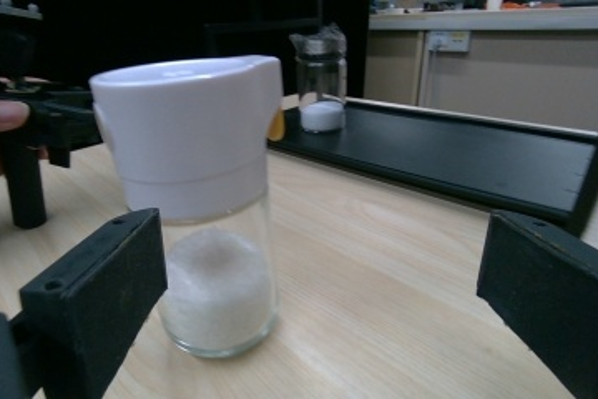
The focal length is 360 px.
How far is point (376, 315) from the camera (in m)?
0.194
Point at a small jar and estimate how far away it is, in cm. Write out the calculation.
Position in the image: (321, 65)
Opposite edges: (317, 34), (328, 129)
Size in pixels = sqrt((328 - 317)**2 + (129 - 34)**2) = 96 px
True size ~ 10.9 cm
Distance = focal length * true size / size in pixels = 360 * 10.9 / 96 = 40.9 cm
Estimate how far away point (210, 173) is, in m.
0.125
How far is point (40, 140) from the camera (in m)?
0.232
